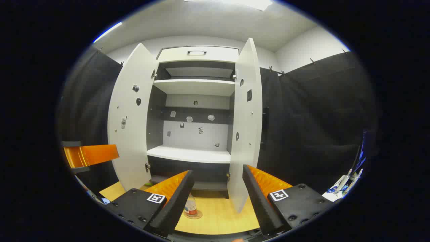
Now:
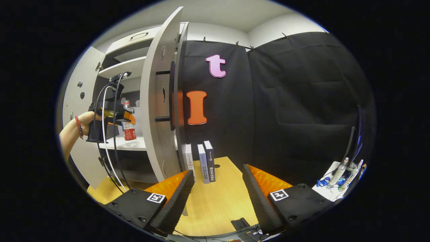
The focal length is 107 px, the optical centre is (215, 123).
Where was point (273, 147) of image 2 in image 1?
[296, 165]
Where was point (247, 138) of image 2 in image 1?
[275, 157]
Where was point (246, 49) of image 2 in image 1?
[278, 74]
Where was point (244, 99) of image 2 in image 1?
[276, 123]
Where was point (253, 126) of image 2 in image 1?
[281, 147]
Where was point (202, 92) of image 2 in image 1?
hidden
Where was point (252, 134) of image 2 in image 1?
[280, 154]
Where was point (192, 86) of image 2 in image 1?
hidden
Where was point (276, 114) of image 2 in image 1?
[301, 136]
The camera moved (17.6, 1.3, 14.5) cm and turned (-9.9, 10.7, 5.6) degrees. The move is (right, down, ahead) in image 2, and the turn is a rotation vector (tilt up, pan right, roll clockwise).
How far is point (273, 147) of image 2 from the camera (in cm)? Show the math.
Same point in image 1: (296, 165)
Lens distortion: too large to triangulate
Estimated depth: about 84.9 cm
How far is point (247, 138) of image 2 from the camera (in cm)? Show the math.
Same point in image 1: (275, 157)
Lens distortion: too large to triangulate
Estimated depth: about 100.5 cm
